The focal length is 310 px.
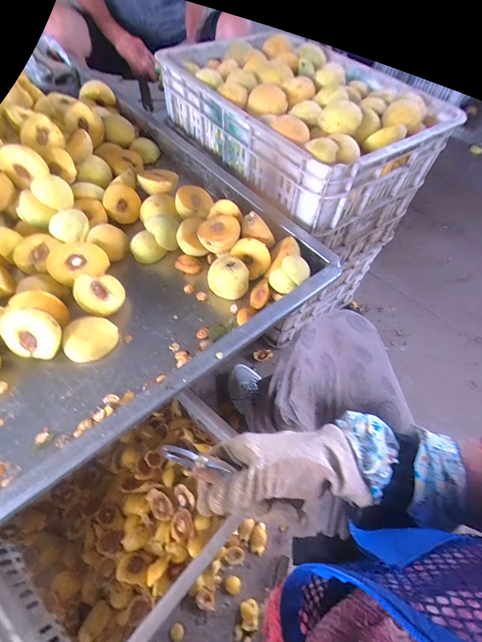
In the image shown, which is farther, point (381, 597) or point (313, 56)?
point (313, 56)

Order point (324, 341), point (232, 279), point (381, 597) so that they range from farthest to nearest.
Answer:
point (232, 279) > point (324, 341) > point (381, 597)

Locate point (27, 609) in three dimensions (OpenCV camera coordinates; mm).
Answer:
(-284, 385, 407)

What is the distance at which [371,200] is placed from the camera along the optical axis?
566mm

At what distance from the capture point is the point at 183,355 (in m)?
0.41

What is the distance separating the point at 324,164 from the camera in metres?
0.43

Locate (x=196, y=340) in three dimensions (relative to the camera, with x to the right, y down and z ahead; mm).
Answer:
(-62, 27, 428)

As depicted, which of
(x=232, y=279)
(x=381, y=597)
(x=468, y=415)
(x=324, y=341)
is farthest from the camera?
(x=468, y=415)

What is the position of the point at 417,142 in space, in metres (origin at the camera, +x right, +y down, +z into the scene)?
(0.281, -0.285, 0.489)

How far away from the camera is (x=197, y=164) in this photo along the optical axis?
0.60m

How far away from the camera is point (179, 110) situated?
0.65 metres

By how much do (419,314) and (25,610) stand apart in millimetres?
1126

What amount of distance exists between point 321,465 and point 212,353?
0.17 metres

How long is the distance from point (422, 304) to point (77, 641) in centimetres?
114.2

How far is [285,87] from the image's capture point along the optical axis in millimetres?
542

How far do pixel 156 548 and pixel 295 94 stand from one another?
2.560ft

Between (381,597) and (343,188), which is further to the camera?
(343,188)

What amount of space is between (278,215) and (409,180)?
1.002 ft

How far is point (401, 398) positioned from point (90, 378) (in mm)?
380

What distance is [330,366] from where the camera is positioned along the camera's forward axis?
0.36 metres

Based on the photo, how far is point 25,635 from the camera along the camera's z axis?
37.7 cm

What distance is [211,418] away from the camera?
0.50 meters

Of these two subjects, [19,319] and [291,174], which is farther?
[291,174]
